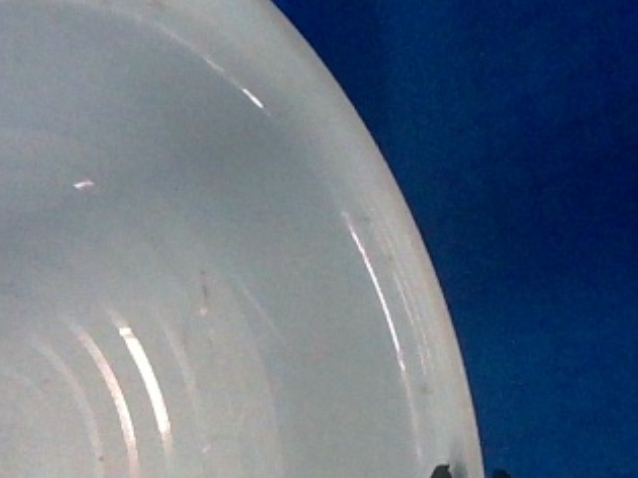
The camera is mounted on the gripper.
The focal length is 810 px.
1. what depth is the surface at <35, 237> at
13.3cm
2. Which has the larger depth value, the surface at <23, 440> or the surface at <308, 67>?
The surface at <23, 440>
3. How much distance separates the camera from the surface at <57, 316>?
13.2cm
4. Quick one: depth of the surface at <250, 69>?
10.8cm
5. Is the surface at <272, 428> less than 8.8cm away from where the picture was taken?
No
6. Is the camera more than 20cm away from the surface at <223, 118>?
No
